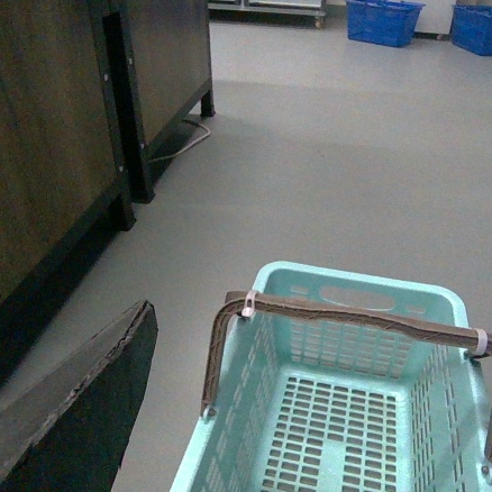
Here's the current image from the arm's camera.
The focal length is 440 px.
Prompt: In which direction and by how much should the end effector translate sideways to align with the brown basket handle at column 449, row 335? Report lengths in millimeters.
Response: 125 to the right

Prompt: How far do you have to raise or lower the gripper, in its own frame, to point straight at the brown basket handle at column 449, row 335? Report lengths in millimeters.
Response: 223 down

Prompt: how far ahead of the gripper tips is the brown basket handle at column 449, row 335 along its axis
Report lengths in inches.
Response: 8.2

